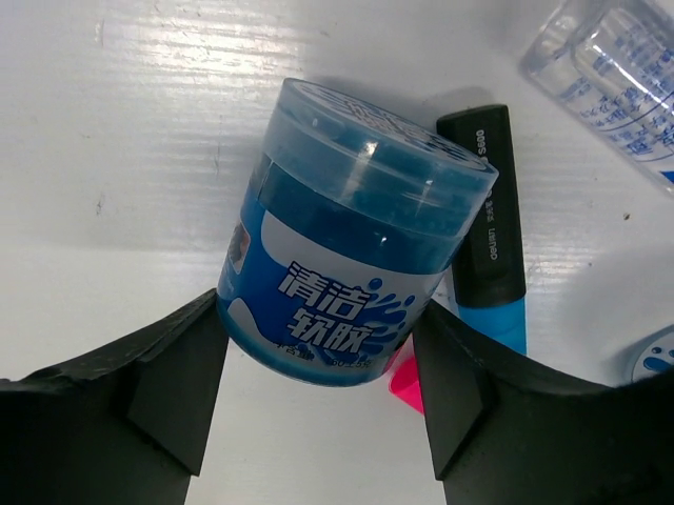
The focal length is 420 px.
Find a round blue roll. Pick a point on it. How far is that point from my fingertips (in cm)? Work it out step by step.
Where the fingertips would meet: at (320, 302), depth ≈ 14.9 cm
Round blue roll: at (353, 253), depth ≈ 10.0 cm
Ahead = object depth - fingertip depth = 10.0 - 14.9 = -4.9 cm
Right of the fingertips ≈ 1.0 cm
Down from the fingertips ≈ -1.7 cm
Straight-line distance = √(ahead² + right² + down²) = √((-4.9)² + 1.0² + (-1.7)²) = 5.3 cm
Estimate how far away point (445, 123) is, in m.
0.138
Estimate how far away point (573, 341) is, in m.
0.187
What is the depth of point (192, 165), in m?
0.152
